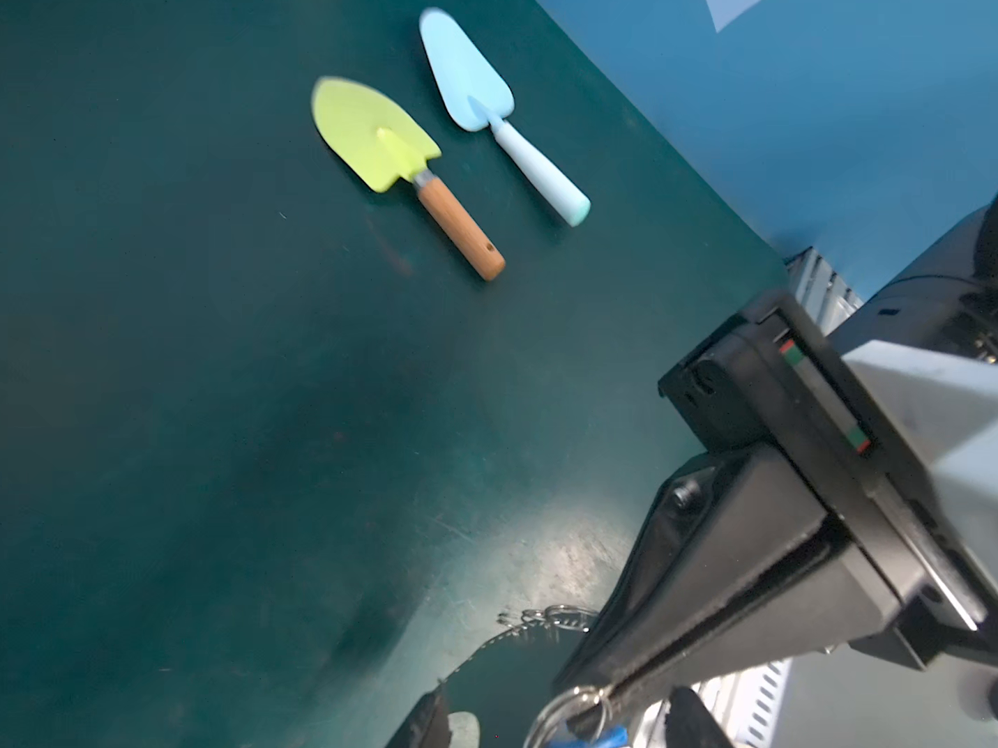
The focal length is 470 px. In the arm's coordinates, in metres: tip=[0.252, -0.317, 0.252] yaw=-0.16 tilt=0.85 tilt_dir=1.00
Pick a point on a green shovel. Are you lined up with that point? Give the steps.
Green shovel: at (367, 136)
Going straight down, the gripper lands at: (397, 637)
Gap right in the picture ≈ -0.053 m
Gap up in the picture ≈ 0.343 m
Picture right, in the arm's axes = (cos(yaw), sin(yaw)) = (cos(-0.16), sin(-0.16)) = (0.987, -0.159)
Picture up, in the arm's axes = (-sin(yaw), cos(yaw)) = (0.159, 0.987)
Move = gap right * picture right + gap up * picture up = -0.053 * (0.987, -0.159) + 0.343 * (0.159, 0.987) = (0.002, 0.347) m
New position = tip + move = (0.252, -0.317) + (0.002, 0.347) = (0.254, 0.030) m
Distance to move = sqrt(0.002^2 + 0.347^2) = 0.347 m
Lined up (within 0.02 m)? 0.347 >= 0.02, so no
